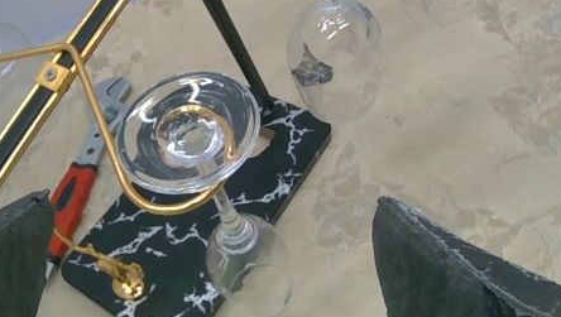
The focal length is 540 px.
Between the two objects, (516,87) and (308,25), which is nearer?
(308,25)

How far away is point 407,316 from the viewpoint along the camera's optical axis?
0.401 feet

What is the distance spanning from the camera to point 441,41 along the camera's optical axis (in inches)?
24.47

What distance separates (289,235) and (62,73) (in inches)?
10.64

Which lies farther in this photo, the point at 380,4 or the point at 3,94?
the point at 380,4

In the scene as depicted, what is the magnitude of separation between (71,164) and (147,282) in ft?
0.59

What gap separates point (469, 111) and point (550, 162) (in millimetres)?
88

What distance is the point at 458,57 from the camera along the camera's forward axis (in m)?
0.60

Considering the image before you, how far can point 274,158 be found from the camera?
0.52 metres

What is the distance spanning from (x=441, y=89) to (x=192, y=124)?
39.4cm

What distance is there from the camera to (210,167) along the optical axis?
0.808 feet

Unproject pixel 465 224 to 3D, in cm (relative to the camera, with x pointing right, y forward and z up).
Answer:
(16.0, 49.0, -5.6)

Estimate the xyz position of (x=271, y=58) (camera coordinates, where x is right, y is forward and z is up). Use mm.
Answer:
(-12, 630, 117)

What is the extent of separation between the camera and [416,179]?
0.52 meters

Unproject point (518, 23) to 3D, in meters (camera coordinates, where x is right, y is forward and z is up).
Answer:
(0.270, 0.626, 0.155)

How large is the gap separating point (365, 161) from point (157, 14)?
1.146ft

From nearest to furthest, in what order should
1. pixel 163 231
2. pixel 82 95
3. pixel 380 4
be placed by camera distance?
pixel 163 231 → pixel 82 95 → pixel 380 4

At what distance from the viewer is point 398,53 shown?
2.025ft

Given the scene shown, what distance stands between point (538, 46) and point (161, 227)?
447 millimetres

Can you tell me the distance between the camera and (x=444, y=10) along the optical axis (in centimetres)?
65.1

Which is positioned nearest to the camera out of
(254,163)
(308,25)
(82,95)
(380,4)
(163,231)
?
(308,25)

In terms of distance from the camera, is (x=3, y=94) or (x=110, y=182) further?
(x=110, y=182)

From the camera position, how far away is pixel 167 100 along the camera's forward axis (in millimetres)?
257
